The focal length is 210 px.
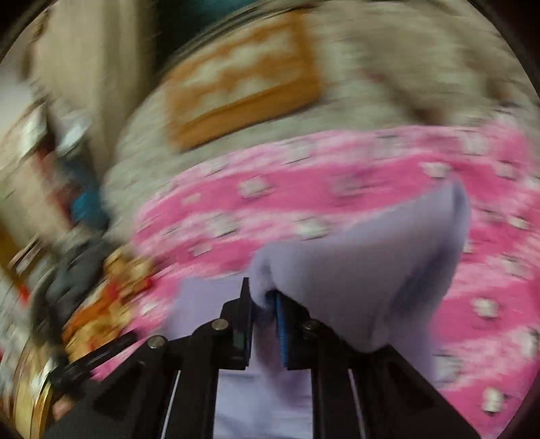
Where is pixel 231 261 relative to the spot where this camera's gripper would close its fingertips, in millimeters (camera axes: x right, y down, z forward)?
(-63, 26, 298)

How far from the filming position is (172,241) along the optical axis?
1.684 feet

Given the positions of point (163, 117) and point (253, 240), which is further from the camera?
point (163, 117)

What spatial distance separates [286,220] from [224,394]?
29.5 cm

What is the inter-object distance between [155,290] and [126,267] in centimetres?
12.4

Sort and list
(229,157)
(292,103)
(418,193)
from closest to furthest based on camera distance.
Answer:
1. (418,193)
2. (292,103)
3. (229,157)

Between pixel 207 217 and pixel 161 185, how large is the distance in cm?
23.9

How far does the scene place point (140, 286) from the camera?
44.9 cm

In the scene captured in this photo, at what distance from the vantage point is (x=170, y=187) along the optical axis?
1.678 ft

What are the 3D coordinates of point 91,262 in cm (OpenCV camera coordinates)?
(-51.6, 9.4, 47.5)

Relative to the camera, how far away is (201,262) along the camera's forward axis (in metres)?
0.455

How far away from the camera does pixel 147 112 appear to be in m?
0.510

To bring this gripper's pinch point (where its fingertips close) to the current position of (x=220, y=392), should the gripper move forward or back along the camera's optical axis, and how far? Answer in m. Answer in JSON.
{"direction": "forward", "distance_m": 0.044}

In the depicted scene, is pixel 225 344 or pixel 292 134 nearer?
pixel 225 344

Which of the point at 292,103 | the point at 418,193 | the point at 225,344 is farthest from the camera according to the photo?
the point at 292,103

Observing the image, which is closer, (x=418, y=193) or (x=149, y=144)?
(x=418, y=193)

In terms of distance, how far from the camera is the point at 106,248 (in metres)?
0.541

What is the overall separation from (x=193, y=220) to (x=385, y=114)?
1.507 feet

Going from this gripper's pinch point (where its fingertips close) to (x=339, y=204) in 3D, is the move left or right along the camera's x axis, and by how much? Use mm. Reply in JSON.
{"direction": "right", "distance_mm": 124}

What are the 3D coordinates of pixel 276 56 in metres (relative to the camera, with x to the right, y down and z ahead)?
(0.030, -0.346, 0.302)

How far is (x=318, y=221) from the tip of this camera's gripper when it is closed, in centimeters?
24.2

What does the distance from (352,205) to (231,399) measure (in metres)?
0.314

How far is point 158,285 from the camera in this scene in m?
0.451

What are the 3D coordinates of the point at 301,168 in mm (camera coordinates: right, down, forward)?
(70, -109, 347)

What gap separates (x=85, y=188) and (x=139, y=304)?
27.69 inches

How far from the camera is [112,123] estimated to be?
0.610 metres

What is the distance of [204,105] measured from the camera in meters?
0.405
